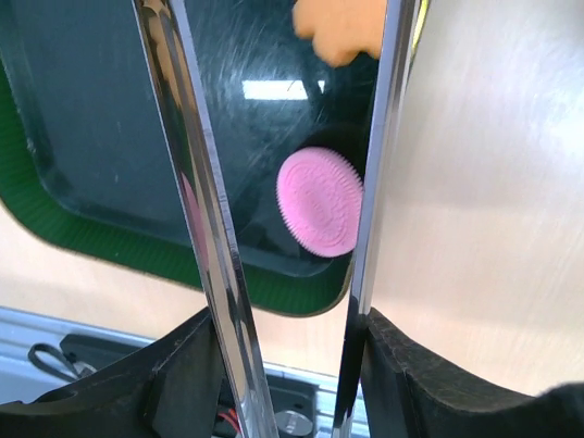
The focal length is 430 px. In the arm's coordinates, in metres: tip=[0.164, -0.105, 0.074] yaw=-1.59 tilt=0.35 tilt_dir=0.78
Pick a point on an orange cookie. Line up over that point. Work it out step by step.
Orange cookie: at (344, 27)
Where the gripper would land: (314, 256)
Offset right in the image: about 0.008 m
Offset up in the image: about 0.084 m
Image right, in the arm's axes = (cos(yaw), sin(yaw)) = (cos(-1.59), sin(-1.59)) = (-0.019, -1.000)
Image up, in the arm's axes = (-sin(yaw), cos(yaw)) = (1.000, -0.019)
Move = offset right * image right + offset up * image up = 0.008 * (-0.019, -1.000) + 0.084 * (1.000, -0.019) = (0.084, -0.010) m
New position = tip + move = (0.164, -0.105) + (0.084, -0.010) = (0.248, -0.115) m
Length of the move = sqrt(0.084^2 + (-0.010)^2) = 0.085 m
Lined up before the move (within 0.02 m)? 0.085 >= 0.02, so no
